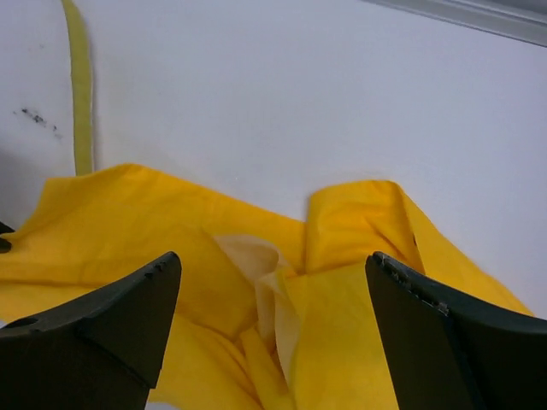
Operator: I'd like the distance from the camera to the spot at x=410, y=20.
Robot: The camera is separated from the spot at x=410, y=20 by 39.3cm.
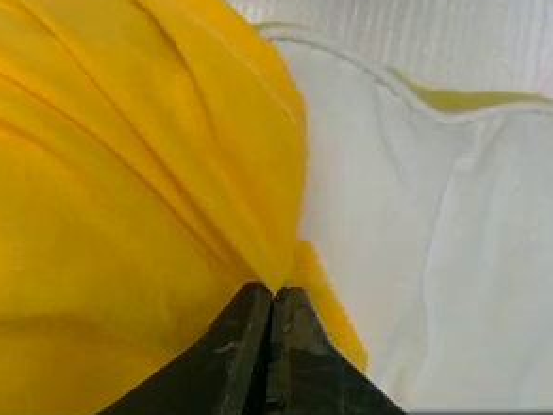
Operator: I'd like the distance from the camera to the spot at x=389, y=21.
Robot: The camera is separated from the spot at x=389, y=21 by 25.9cm.
